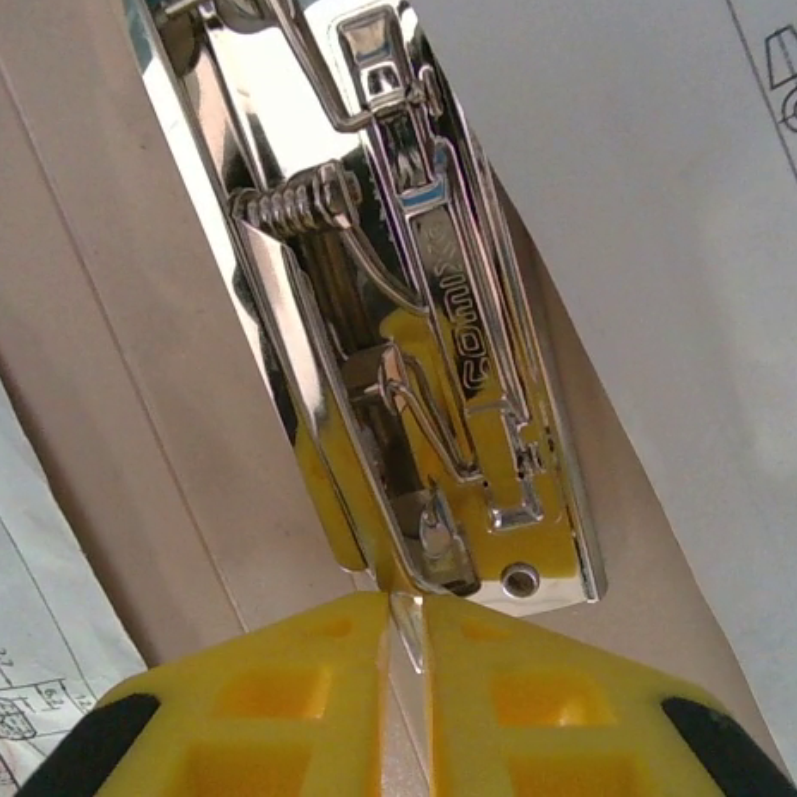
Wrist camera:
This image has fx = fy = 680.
> If a laser pointer held at the chrome spring clip at (419, 404) put its dot on the folder at (60, 316), in which direction across the image was it shining, right or left?
left
> Turning the photo upside down by flipping it top to bottom, on which side would the folder at (60, 316) appear, left or right?
left
